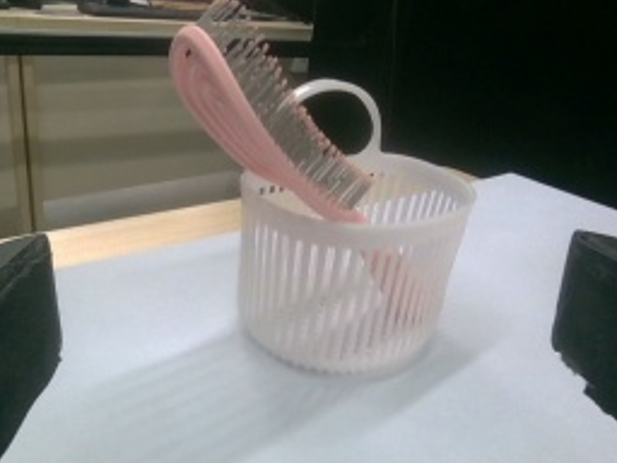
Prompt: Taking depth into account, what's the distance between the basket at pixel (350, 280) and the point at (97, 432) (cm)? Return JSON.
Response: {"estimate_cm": 13.5}

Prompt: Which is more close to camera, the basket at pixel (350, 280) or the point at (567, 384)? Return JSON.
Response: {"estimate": "basket at pixel (350, 280)"}

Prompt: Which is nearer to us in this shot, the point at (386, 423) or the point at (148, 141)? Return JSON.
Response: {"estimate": "point at (386, 423)"}

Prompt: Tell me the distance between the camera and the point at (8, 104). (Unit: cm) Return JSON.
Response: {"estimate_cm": 123.2}

